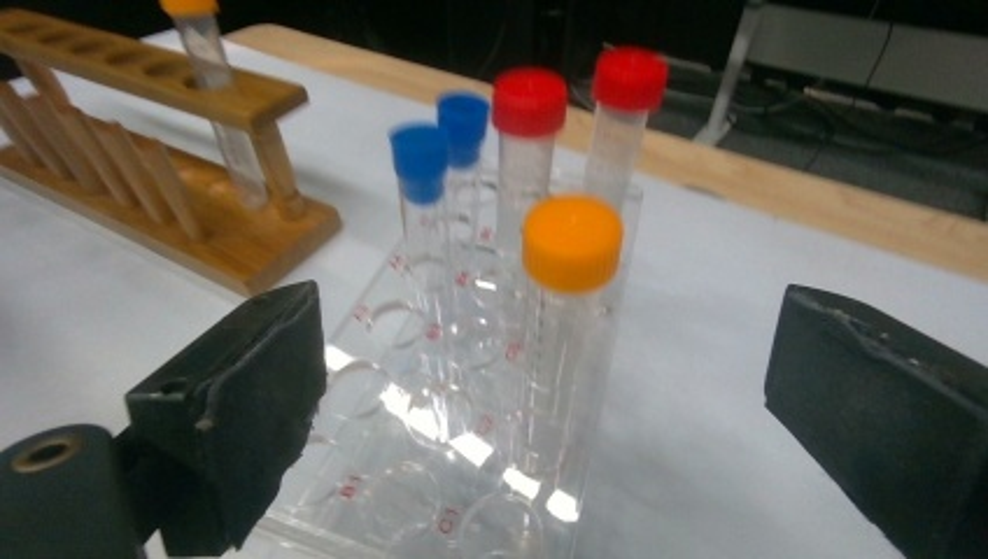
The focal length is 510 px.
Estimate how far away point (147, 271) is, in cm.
27.0
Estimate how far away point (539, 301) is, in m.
0.114
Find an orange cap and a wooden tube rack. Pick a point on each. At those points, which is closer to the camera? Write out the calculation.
Orange cap: pixel (572, 231), depth ≈ 10.2 cm
Wooden tube rack: pixel (138, 185), depth ≈ 25.3 cm
Depths: 10.2 < 25.3
Closer: orange cap
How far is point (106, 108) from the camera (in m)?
0.400
